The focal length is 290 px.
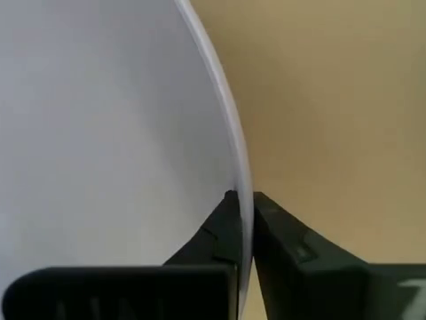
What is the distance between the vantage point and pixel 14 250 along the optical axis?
0.15m

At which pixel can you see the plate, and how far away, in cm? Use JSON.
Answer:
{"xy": [76, 133], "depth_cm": 14.0}

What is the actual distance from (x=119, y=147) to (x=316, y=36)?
10.3cm

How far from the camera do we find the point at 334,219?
0.457 ft

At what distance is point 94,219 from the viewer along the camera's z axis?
0.470ft

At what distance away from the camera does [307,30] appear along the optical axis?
0.418ft

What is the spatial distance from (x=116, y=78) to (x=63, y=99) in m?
0.03

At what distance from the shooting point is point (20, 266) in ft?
0.50

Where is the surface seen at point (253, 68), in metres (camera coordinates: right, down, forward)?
(0.020, -0.044, 0.139)

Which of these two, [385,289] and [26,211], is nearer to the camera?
[385,289]

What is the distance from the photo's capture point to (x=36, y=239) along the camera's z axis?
15.2 centimetres

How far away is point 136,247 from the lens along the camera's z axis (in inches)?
5.32

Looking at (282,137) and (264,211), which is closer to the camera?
(264,211)

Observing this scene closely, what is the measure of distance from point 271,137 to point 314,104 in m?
0.03

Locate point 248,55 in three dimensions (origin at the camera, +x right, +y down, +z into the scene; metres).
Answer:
(0.017, -0.050, 0.138)

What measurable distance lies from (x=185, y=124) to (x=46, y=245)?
101mm

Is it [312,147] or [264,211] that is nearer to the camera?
[264,211]

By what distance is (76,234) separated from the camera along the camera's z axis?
14.6 cm
